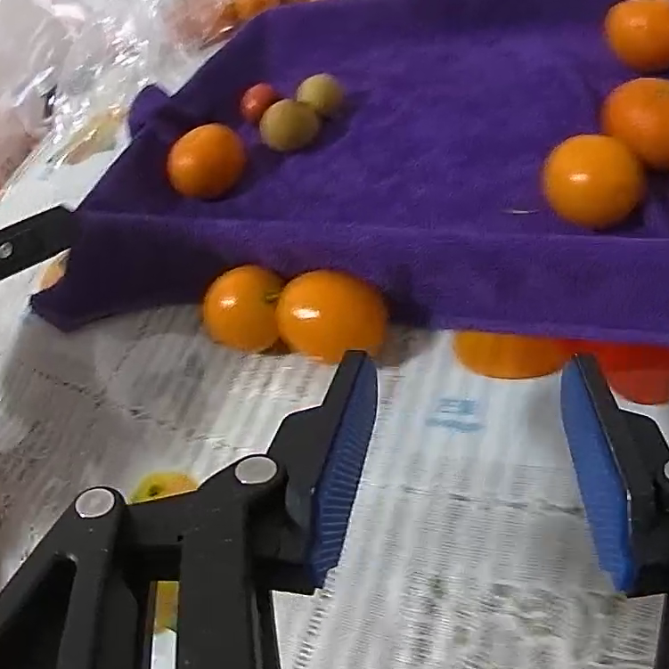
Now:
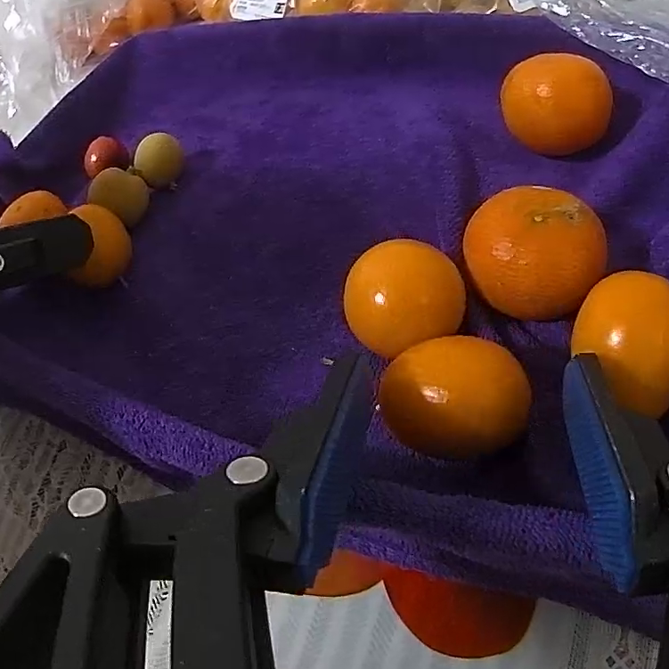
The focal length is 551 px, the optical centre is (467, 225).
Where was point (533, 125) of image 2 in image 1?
[633, 47]
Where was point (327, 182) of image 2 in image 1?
[474, 101]
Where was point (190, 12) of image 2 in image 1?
out of view
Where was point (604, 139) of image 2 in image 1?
out of view
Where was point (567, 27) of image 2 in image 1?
out of view
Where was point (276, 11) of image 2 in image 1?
out of view
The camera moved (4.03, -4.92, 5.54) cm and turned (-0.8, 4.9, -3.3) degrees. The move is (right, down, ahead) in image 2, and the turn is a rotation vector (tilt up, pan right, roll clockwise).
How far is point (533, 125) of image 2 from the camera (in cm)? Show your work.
Match in image 1: (633, 47)
Lens distortion: too large to triangulate
Estimated depth ≈ 20.1 cm
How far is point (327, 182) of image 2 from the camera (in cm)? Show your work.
Match in image 1: (474, 101)
Lens distortion: small
Without the rotation = (474, 101) rotated by (0.8, -4.9, 3.3) degrees = (434, 92)
Disparity in x = 434 − 327 = 107 px
Pixels from centre = 434 − 467 = -33 px
Depth = (focal length × move right − pixels from centre × move ahead) / disparity = (551 × 4.03 − (-33) × 5.54) / 107 = (2220.53 − (-182.82)) / 107 = 2403.35 / 107 = 22.5 cm
